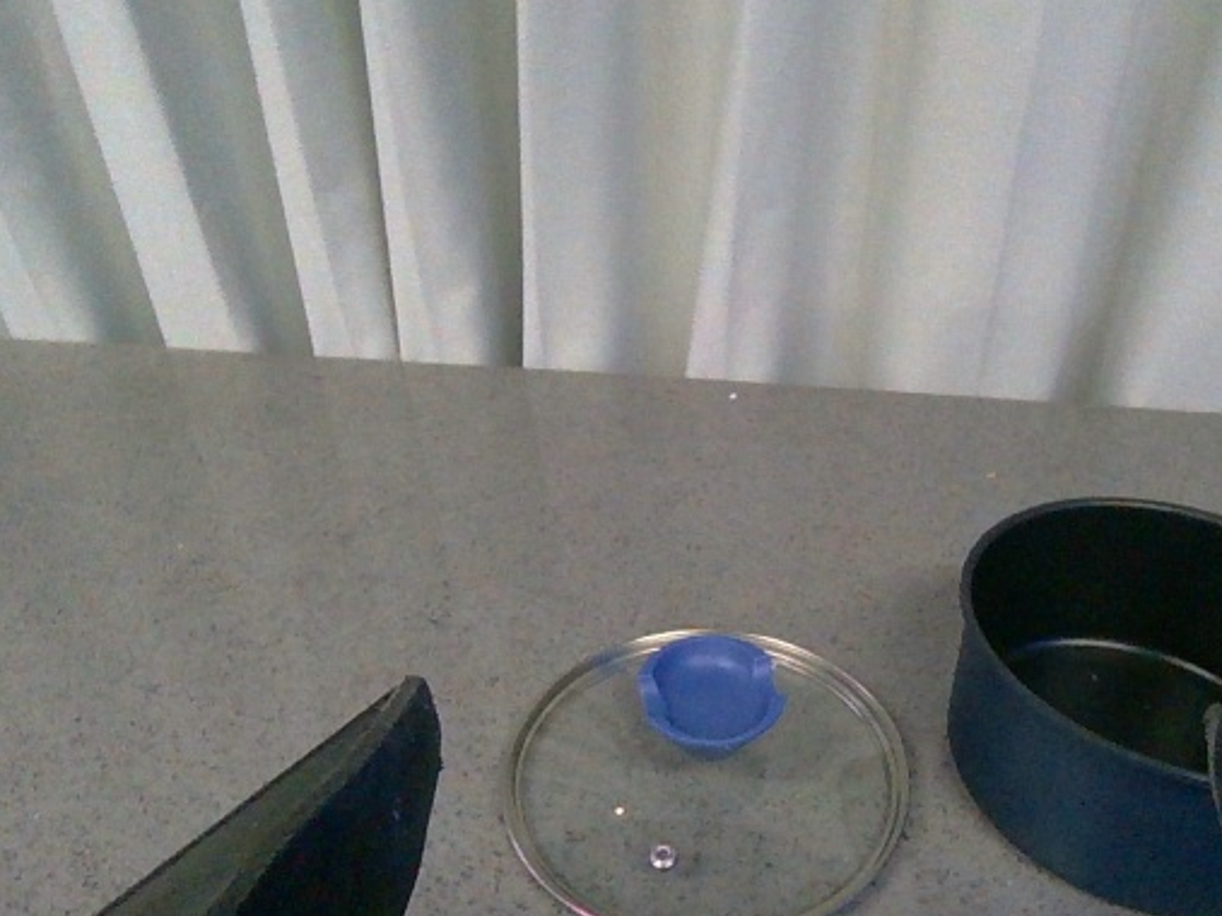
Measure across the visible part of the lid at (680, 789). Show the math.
Physical size ≈ 16.6 cm
Edge pixels: (507, 781), (907, 800)
Size in pixels = √((907 - 507)² + (800 - 781)²) = 400 px
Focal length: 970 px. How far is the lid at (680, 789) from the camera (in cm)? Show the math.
Distance = focal length · physical size / size in pixels = 970 · 16.6 / 400 = 40.3 cm
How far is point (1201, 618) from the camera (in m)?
0.447
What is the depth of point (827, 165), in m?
0.666
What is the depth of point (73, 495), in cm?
59.8
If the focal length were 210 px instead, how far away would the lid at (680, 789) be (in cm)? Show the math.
Distance = focal length · physical size / size in pixels = 210 · 16.6 / 400 = 8.7 cm
